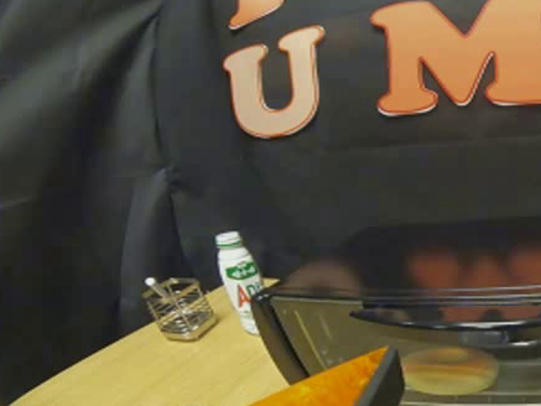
the small bottle at 239,277 depth (from camera) = 667 mm
viewer distance to the spot at pixel 436,176 = 745 mm
more distant: the spot at pixel 482,17 or the spot at pixel 203,274 = the spot at pixel 203,274
estimated depth of the spot at pixel 406,155 = 778 mm
the spot at pixel 207,396 to the small bottle at 239,277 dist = 236 mm
